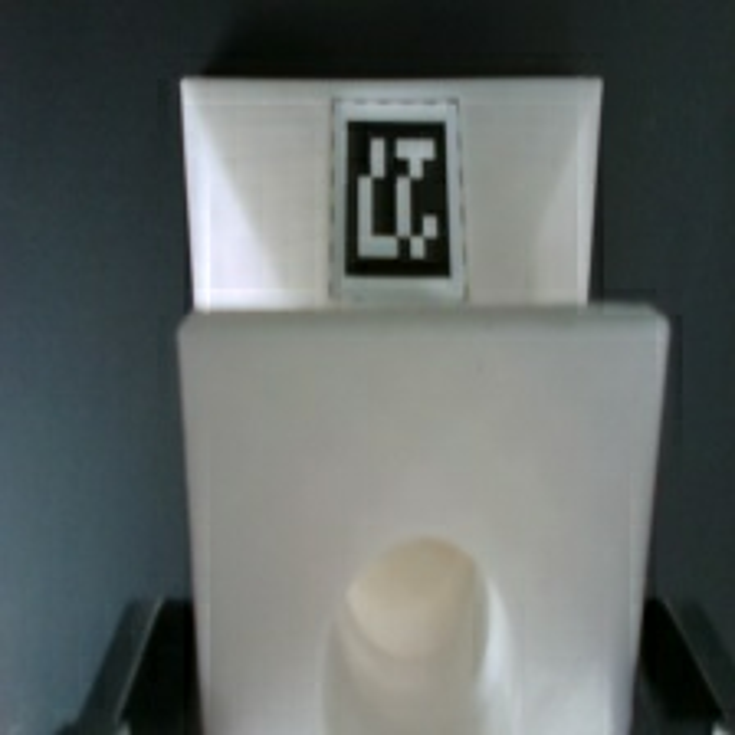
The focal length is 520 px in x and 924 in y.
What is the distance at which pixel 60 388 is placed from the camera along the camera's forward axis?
12.4 cm

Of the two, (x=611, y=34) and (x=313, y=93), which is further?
(x=611, y=34)

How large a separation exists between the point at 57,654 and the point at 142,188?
0.243 feet

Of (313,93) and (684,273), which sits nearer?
(313,93)

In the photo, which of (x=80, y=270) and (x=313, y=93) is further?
(x=80, y=270)

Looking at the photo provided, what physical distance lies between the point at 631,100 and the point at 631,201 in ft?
0.043

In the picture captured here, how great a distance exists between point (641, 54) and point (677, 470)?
0.060 metres

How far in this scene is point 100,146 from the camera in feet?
0.380

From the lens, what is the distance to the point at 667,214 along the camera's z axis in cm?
12.4

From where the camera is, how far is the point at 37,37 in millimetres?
112

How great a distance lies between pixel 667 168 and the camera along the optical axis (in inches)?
4.81

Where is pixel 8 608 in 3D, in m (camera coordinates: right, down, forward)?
(-0.094, 0.036, 0.133)

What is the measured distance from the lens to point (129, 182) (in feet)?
0.386

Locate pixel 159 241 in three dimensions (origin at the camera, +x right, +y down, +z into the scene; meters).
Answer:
(-0.049, -0.016, 0.120)

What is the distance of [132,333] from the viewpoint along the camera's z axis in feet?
0.403

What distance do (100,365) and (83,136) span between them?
0.030m

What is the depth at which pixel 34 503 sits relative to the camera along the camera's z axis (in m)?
0.129

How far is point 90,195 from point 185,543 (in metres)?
0.052

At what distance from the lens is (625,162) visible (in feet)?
0.399

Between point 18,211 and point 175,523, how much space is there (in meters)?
0.054

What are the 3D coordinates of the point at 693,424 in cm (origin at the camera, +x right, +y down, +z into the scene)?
(8.2, 0.9, 13.3)
